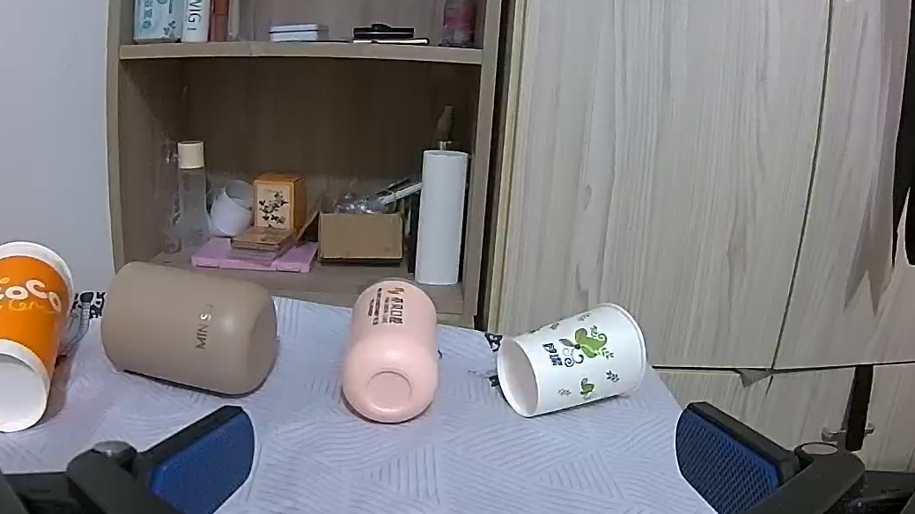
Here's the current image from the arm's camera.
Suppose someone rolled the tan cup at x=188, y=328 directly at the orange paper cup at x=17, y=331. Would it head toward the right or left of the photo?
left
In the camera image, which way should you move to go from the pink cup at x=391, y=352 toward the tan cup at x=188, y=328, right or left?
left
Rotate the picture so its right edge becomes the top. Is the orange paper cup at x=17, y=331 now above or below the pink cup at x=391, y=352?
below
